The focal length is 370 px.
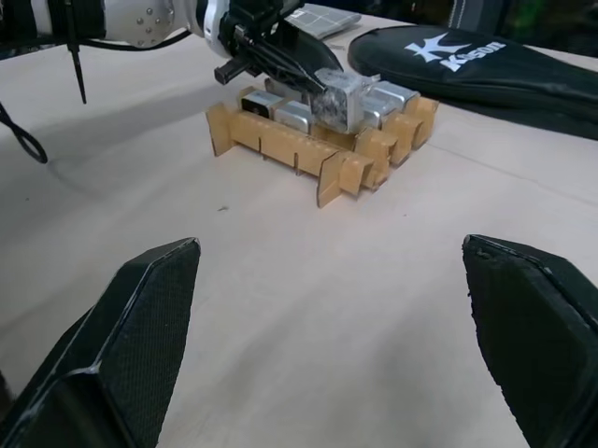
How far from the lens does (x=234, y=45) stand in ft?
1.057

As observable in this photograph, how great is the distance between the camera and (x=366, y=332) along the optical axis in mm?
225

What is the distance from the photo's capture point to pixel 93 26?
0.306 meters

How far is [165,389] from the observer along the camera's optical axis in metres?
0.076

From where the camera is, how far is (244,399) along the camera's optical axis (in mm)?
199

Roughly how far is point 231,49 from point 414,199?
209mm

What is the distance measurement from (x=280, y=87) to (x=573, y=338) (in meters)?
0.368

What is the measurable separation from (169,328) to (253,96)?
330 mm

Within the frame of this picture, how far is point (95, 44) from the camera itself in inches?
12.78

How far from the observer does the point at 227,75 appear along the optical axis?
0.322m

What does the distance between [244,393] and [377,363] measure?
77 mm

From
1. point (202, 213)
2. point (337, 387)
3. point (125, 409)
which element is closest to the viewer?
point (125, 409)

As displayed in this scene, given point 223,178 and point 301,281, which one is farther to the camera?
point 223,178

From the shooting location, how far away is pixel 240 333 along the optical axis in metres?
0.229

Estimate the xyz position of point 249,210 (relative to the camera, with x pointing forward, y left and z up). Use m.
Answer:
(0.316, 0.039, 0.010)

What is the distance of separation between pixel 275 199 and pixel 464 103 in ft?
0.895

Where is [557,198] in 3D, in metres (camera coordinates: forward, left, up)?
(0.315, -0.227, 0.020)

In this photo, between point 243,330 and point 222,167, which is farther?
point 222,167

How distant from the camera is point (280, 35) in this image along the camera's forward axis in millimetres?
327

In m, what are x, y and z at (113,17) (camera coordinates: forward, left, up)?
(0.312, 0.156, 0.176)

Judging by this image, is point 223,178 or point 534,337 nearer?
point 534,337

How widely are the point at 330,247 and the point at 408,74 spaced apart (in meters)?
0.294

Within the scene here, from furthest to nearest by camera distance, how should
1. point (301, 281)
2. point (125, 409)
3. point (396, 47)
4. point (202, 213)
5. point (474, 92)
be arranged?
point (396, 47) > point (474, 92) > point (202, 213) > point (301, 281) > point (125, 409)
